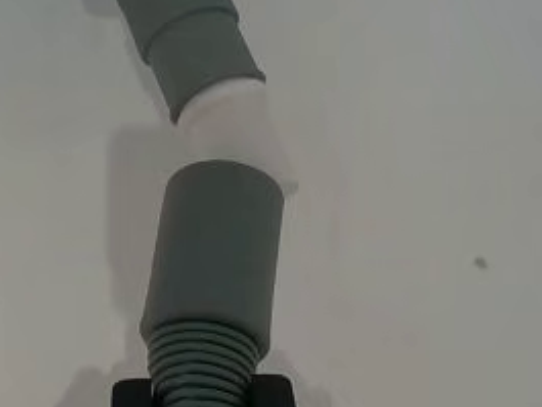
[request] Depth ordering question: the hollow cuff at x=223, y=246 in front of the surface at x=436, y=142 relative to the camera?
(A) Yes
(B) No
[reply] (A)
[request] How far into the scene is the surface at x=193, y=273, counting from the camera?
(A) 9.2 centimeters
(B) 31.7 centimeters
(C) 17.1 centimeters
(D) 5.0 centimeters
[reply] (C)
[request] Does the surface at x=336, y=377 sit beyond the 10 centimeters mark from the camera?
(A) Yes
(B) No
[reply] (A)
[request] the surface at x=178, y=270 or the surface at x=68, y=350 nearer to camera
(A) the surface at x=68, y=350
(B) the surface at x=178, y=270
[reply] (B)
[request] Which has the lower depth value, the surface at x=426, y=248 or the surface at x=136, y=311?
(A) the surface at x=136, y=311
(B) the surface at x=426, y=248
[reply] (A)
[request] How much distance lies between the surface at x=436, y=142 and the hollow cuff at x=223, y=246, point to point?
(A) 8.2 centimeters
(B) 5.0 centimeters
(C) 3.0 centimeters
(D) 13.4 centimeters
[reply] (D)
